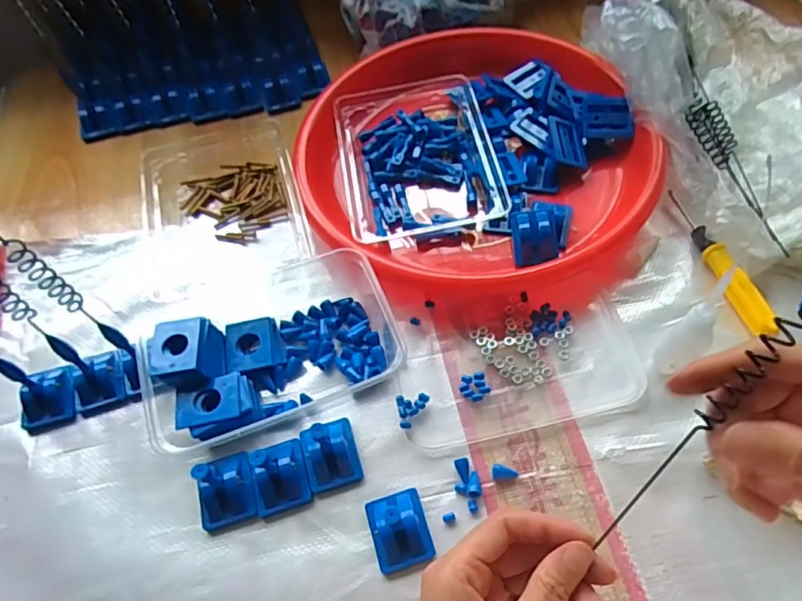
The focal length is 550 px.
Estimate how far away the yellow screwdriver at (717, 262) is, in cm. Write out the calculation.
Opposite edges: (670, 190), (766, 334)
Actual size parallel to the image plane ≈ 13.0 cm
Size in the image = √((766 − 670)² + (334 − 190)²) = 173 px
Distance = focal length × actual size ÷ size in the image = 550 × 13.0 ÷ 173 = 41.3 cm
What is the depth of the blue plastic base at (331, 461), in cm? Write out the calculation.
Opposite edges: (323, 423), (338, 489)
Actual size parallel to the image plane ≈ 4.4 cm
Size in the image = √((338 − 323)² + (489 − 423)²) = 68 px
Distance = focal length × actual size ÷ size in the image = 550 × 4.4 ÷ 68 = 35.6 cm
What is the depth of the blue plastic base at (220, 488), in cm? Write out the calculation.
Opposite edges: (218, 459), (233, 525)
Actual size parallel to the image plane ≈ 4.2 cm
Size in the image = √((233 − 218)² + (525 − 459)²) = 68 px
Distance = focal length × actual size ÷ size in the image = 550 × 4.2 ÷ 68 = 34.0 cm
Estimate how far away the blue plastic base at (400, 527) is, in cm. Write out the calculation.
Opposite edges: (389, 495), (411, 568)
Actual size parallel to the image plane ≈ 4.6 cm
Size in the image = √((411 − 389)² + (568 − 495)²) = 76 px
Distance = focal length × actual size ÷ size in the image = 550 × 4.6 ÷ 76 = 33.3 cm
